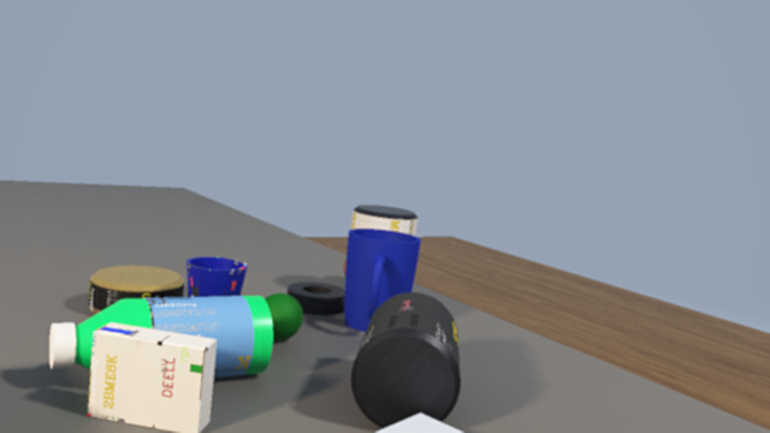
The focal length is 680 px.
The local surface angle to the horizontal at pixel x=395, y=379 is 90 deg.
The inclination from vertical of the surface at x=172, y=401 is 0 deg.
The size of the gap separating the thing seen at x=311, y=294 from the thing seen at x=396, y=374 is 6.1 in.
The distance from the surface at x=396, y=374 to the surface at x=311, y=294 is 11.1 in.
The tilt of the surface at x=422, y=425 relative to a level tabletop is 0 deg.
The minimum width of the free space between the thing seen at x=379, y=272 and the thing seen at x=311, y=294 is 0.5 in.
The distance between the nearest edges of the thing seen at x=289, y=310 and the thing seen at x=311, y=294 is 2.8 in.
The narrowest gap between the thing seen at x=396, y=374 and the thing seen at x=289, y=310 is 3.1 in.
